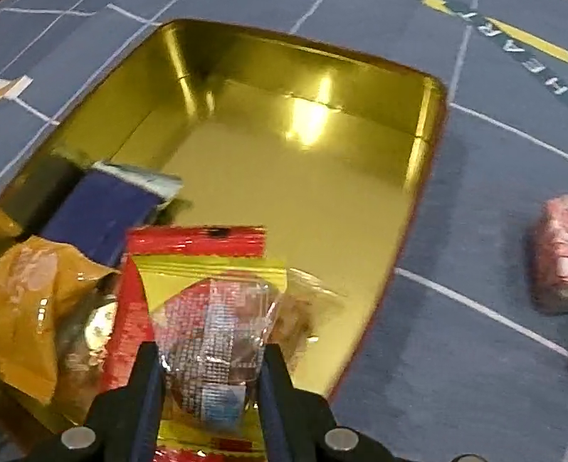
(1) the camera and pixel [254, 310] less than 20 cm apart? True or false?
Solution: true
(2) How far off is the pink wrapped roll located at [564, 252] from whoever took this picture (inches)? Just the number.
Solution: 6.8
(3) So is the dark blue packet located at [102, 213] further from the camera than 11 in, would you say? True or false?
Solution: false
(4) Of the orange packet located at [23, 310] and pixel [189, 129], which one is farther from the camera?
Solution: pixel [189, 129]
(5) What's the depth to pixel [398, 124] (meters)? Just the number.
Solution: 0.243
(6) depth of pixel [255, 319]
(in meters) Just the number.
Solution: 0.112
